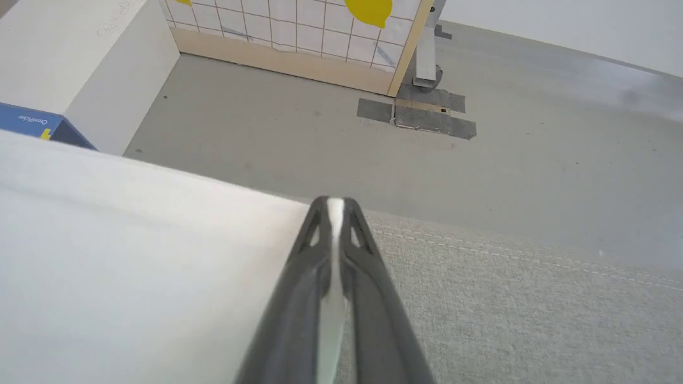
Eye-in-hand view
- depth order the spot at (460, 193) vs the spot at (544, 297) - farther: the spot at (460, 193)
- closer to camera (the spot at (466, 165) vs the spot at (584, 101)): the spot at (466, 165)
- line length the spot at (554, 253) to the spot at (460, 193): 0.413 m
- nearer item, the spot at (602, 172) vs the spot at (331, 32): the spot at (331, 32)
